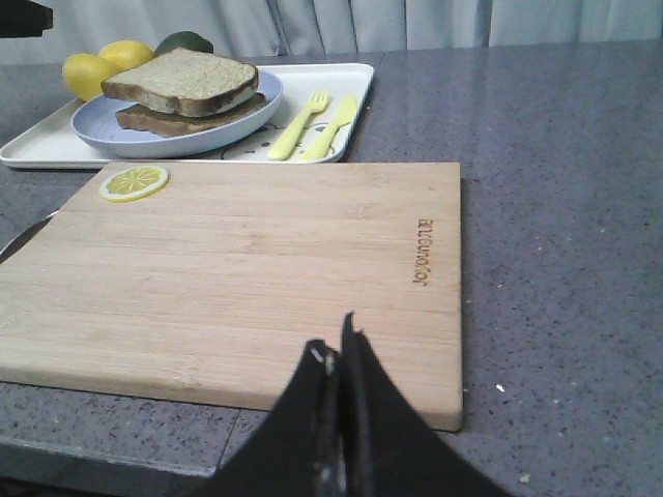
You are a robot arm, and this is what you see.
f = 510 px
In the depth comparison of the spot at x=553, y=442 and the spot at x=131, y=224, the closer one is the spot at x=553, y=442.
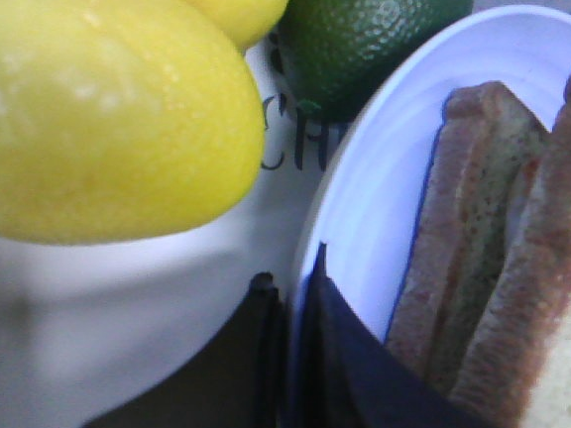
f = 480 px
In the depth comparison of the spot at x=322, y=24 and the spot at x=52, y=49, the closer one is the spot at x=52, y=49.
